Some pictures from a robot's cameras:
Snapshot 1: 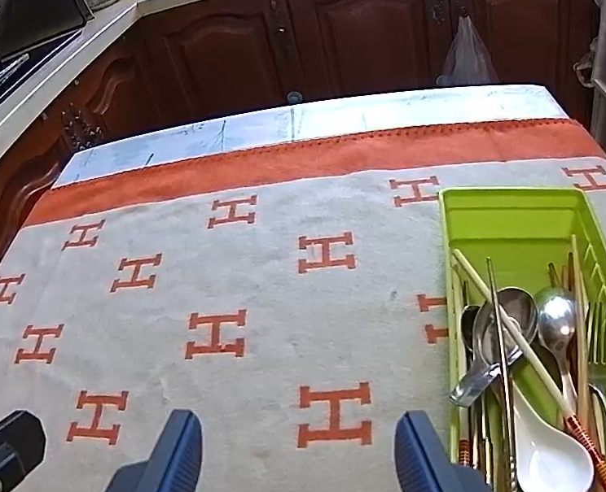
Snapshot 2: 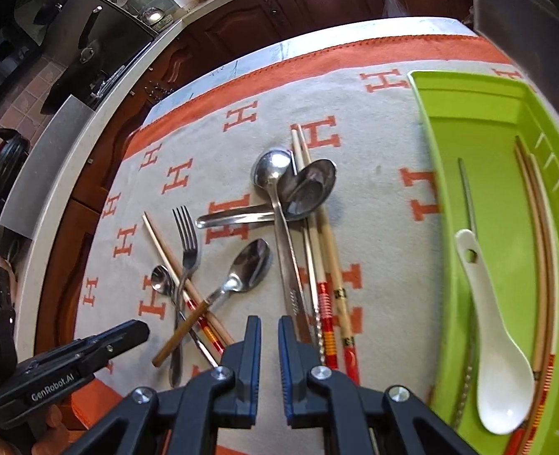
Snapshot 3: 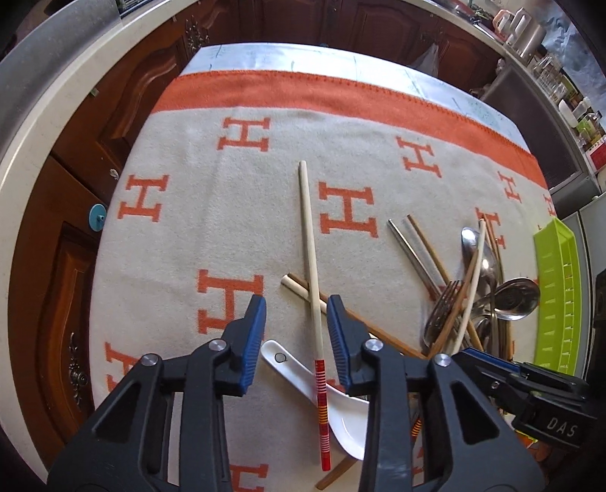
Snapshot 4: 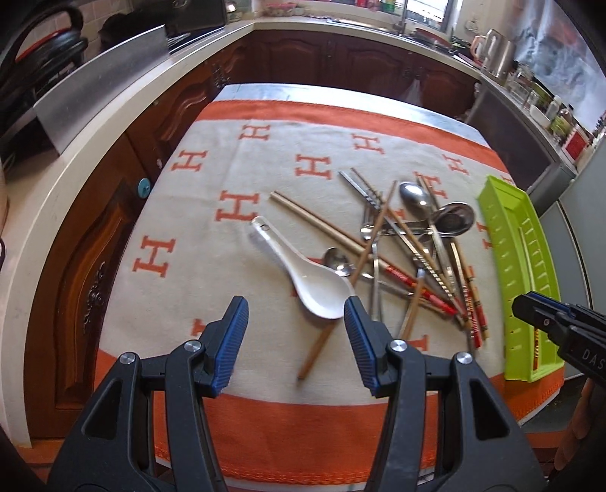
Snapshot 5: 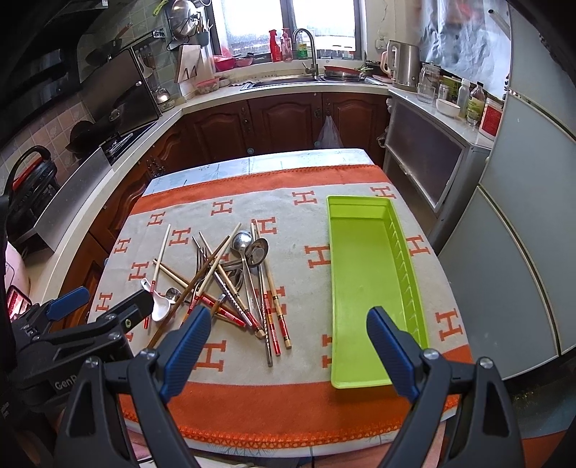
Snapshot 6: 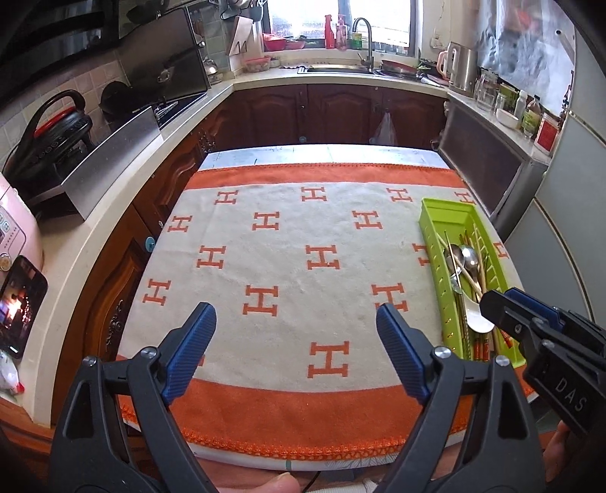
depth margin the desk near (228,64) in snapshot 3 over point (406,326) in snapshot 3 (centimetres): 8.7
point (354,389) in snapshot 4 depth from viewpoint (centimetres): 16.4
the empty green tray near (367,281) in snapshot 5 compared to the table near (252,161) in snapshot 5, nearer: empty green tray
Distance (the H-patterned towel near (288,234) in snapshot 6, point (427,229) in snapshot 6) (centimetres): 23.0
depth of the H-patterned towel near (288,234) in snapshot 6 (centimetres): 37.6
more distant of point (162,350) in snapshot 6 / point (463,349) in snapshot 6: point (463,349) in snapshot 6
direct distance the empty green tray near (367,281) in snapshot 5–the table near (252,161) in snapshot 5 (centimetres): 44.1
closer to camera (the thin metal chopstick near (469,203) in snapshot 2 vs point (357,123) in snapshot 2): thin metal chopstick near (469,203) in snapshot 2
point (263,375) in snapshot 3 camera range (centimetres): 13.5
